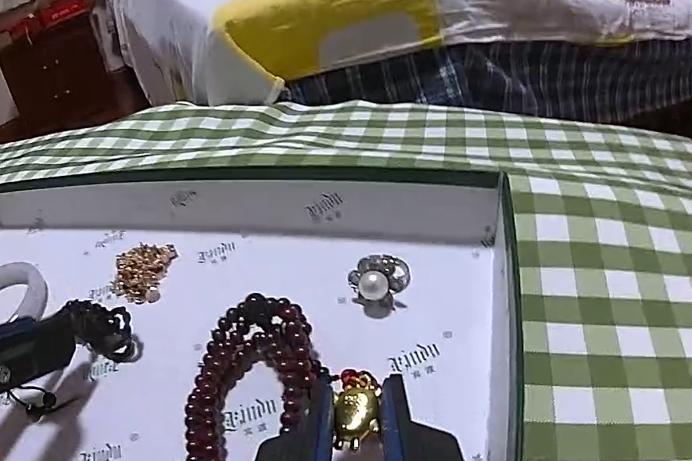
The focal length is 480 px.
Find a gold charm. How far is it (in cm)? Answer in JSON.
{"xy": [359, 399], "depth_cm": 12.8}
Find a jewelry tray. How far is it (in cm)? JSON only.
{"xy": [289, 234], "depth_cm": 22.1}
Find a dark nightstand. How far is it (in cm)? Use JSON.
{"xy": [55, 72], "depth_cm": 160.8}
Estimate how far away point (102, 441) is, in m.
0.15
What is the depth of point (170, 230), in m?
0.23
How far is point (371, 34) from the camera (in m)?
0.41
